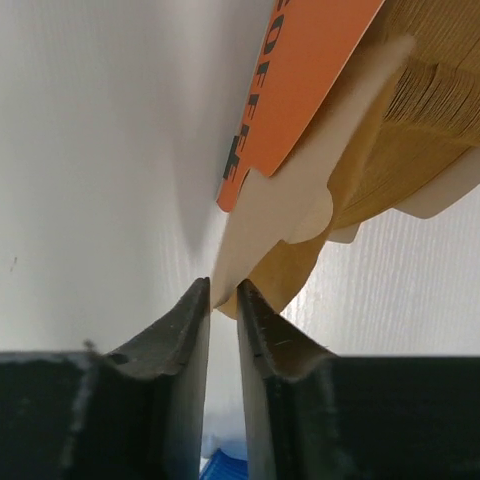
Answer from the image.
teleop check: sideways distance from claw to the thin tan coffee filter located at column 462, row 90?
right by 7.0 centimetres
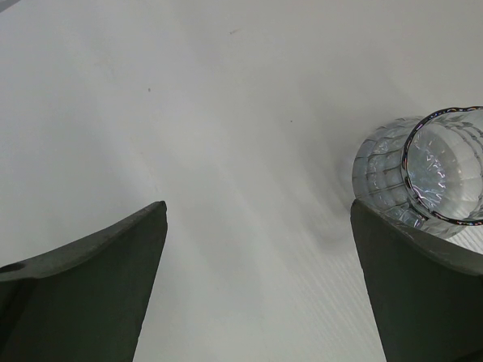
teleop check: sideways distance from claw to the jug?
right by 16.4 centimetres
